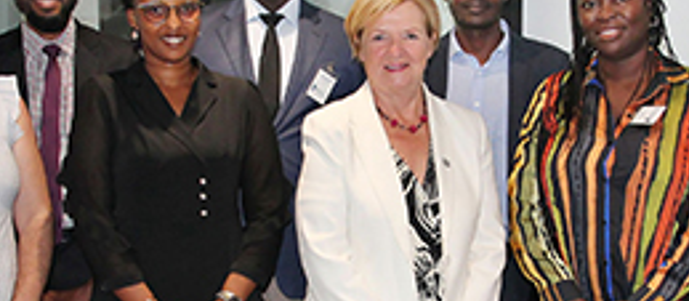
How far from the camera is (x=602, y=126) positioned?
2829 millimetres

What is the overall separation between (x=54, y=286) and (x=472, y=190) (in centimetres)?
128

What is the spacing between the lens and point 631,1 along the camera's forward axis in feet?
9.27

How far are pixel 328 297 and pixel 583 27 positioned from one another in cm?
98

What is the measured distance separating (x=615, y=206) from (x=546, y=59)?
81 centimetres

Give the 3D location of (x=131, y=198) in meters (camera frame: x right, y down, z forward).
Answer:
(-0.55, 0.12, 2.85)

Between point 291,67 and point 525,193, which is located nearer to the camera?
point 525,193

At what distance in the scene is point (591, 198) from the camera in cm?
275

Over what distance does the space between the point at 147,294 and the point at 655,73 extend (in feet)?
4.71

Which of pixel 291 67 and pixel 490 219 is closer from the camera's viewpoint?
pixel 490 219

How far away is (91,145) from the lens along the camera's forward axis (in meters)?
2.85

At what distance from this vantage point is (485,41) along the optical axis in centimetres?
345

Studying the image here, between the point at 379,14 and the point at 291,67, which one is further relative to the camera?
the point at 291,67

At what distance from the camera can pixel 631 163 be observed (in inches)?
108

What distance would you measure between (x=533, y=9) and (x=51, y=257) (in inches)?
101

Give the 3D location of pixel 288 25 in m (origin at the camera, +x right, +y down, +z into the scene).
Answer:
(-0.18, -0.40, 3.54)

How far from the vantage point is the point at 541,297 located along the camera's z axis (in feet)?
9.37

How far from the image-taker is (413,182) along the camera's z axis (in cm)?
282

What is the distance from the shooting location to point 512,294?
3.19m

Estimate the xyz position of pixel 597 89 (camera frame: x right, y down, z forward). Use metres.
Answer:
(0.67, -0.16, 2.90)

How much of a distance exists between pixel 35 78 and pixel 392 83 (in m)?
1.15
